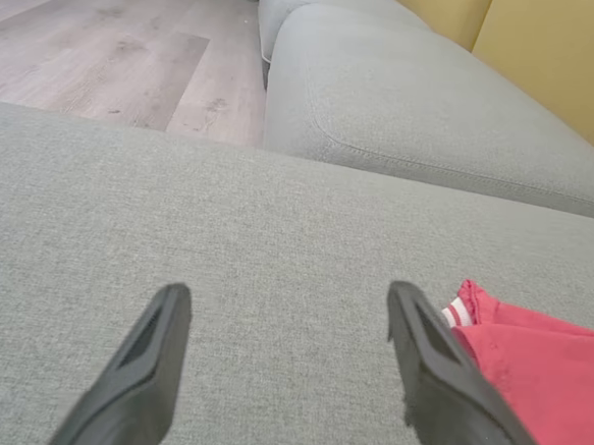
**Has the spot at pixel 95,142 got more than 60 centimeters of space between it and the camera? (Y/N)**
N

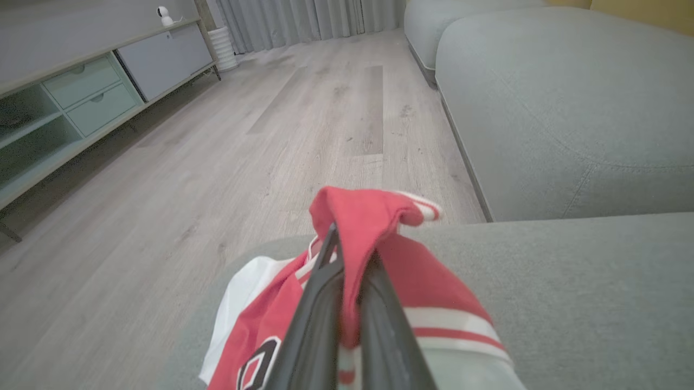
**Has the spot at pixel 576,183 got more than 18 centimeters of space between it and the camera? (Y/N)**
Y

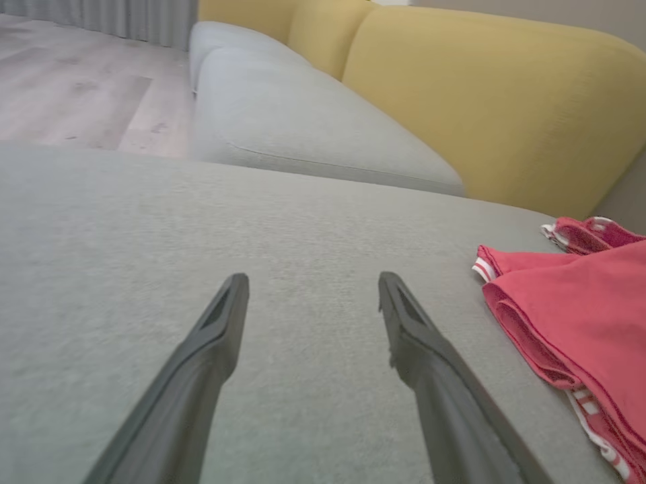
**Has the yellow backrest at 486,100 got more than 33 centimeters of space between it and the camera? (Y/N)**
Y

